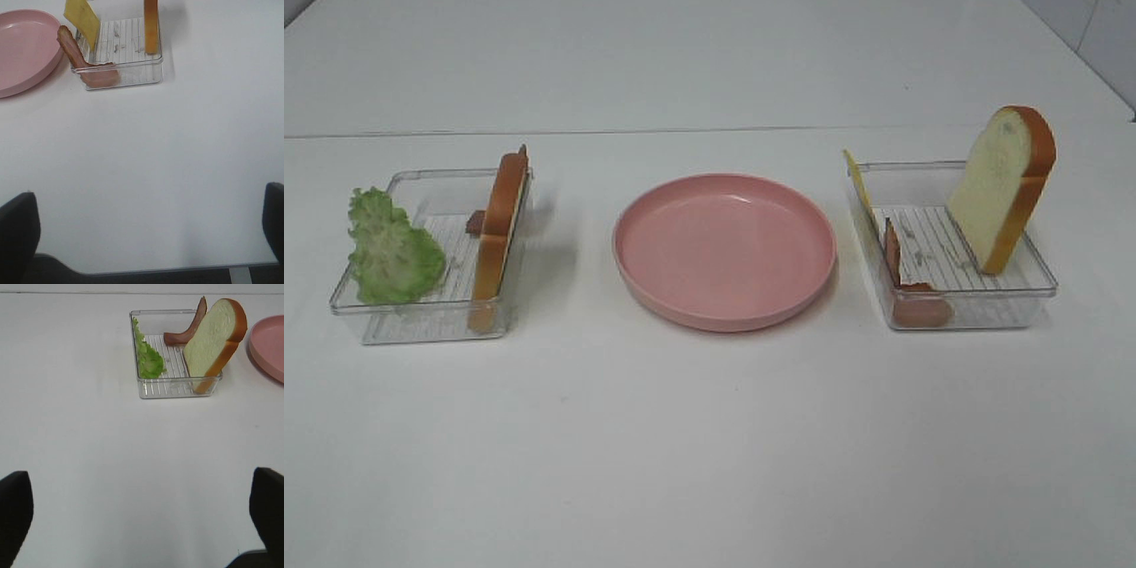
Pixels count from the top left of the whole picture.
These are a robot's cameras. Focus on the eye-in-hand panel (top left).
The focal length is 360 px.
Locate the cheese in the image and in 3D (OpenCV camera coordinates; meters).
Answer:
(82, 19), at (-0.085, -0.175, 0.515)

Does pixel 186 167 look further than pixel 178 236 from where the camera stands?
Yes

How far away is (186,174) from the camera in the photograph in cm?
39.0

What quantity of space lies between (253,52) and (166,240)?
29.3 centimetres

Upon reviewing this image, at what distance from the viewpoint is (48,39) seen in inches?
22.30

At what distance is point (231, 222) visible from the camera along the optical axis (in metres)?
0.348

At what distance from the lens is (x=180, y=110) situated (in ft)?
1.474

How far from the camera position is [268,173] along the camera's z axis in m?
0.376

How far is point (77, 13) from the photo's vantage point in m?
0.501

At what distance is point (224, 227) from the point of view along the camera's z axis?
34.5 centimetres

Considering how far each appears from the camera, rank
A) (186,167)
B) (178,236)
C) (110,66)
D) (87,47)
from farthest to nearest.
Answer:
(87,47)
(110,66)
(186,167)
(178,236)

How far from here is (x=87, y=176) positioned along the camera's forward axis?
0.407 m

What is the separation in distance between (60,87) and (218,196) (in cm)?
27.4

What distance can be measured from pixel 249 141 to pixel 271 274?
0.148m

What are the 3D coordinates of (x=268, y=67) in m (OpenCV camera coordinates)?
(0.166, -0.098, 0.472)

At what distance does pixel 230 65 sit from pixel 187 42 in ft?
0.256

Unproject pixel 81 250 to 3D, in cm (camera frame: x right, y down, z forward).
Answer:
(-6.0, 10.7, 35.2)

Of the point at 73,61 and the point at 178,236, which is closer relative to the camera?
the point at 178,236
